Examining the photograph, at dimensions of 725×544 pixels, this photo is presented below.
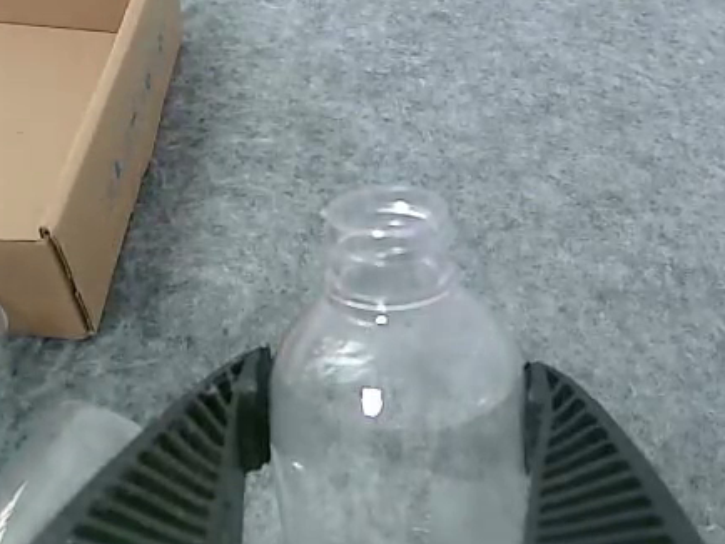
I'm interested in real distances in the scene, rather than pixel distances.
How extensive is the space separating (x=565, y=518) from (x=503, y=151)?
0.23m

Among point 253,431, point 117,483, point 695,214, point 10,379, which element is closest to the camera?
point 117,483

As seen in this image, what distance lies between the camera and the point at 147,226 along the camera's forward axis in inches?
10.80

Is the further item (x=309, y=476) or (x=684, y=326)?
(x=684, y=326)

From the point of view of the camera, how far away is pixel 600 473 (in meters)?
0.10

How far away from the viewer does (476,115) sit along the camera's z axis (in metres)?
0.32

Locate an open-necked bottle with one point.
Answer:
[388,259]

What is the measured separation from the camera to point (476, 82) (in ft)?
1.09

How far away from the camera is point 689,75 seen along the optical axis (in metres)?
0.35

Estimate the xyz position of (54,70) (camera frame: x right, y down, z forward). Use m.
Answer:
(-0.129, -0.084, 0.317)

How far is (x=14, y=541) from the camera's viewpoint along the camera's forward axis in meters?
0.21

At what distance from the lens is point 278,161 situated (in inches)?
11.68

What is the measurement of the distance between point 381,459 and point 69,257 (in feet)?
0.40

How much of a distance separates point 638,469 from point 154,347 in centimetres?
17.8

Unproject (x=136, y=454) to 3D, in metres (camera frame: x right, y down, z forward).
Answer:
(-0.030, 0.024, 0.104)

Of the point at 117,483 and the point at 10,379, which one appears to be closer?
the point at 117,483

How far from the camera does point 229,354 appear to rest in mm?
247

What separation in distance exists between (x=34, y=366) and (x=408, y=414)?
0.15 metres
